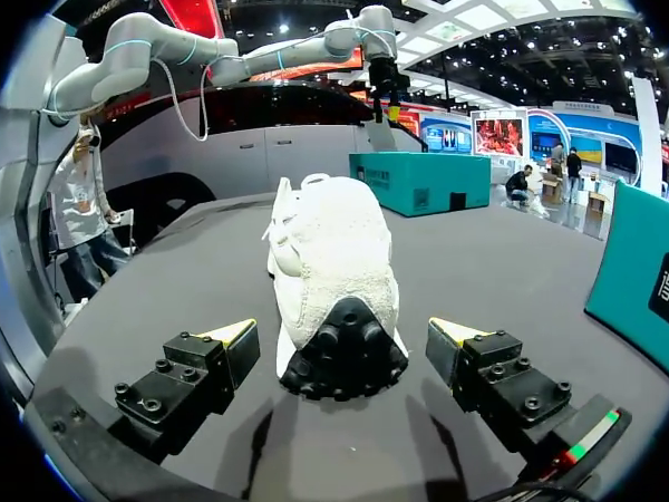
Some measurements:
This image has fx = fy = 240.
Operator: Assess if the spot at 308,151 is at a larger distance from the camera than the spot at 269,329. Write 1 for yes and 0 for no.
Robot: 1
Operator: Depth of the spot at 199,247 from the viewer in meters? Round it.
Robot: 0.4
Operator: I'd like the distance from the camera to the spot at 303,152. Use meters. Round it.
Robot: 2.5
